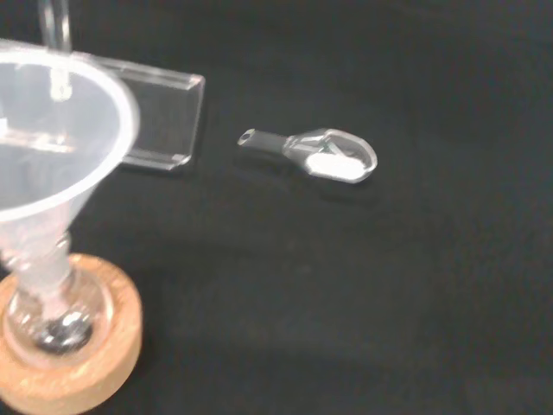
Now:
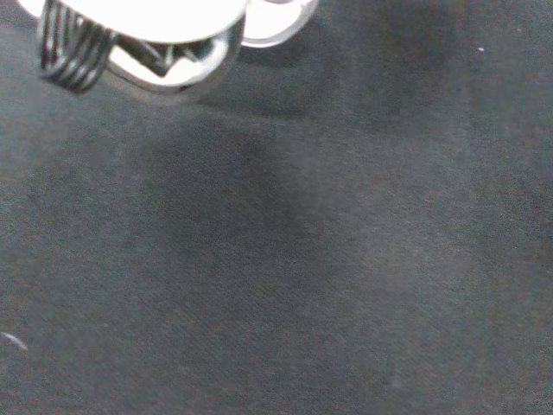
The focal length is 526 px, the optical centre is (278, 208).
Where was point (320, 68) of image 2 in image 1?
[377, 183]
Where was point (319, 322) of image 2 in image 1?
[392, 261]
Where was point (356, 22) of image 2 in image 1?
[386, 166]
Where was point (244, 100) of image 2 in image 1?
[355, 194]
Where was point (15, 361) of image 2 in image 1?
[310, 268]
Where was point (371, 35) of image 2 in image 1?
[392, 171]
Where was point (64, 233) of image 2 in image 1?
[312, 234]
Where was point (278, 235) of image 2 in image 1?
[375, 236]
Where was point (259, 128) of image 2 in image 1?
[362, 203]
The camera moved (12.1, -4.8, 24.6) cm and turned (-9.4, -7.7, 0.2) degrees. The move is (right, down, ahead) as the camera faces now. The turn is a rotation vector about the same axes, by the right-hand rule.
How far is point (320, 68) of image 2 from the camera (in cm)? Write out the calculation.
In image 1: (377, 183)
Lens distortion: small
With the camera's turn undone = (377, 183) rotated by (9.4, 7.7, -0.2) degrees = (456, 92)
Shift in x = 456 - 320 = 136 px
Pixels from centre = 456 - 278 = 178 px
Depth = (focal length * move right - pixels from centre * move ahead) / shift = (526 * 12.1 - 178 * 24.6) / 136 = (6364.6 - 4378.8) / 136 = 1985.8 / 136 = 14.6 cm
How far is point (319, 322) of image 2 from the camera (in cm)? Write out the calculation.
In image 1: (392, 261)
Lens distortion: small
With the camera's turn undone = (392, 261) rotated by (9.4, 7.7, -0.2) degrees = (468, 174)
Shift in x = 468 - 319 = 149 px
Pixels from centre = 468 - 278 = 190 px
Depth = (focal length * move right - pixels from centre * move ahead) / shift = (526 * 12.1 - 190 * 24.6) / 149 = (6364.6 - 4674) / 149 = 1690.6 / 149 = 11.3 cm
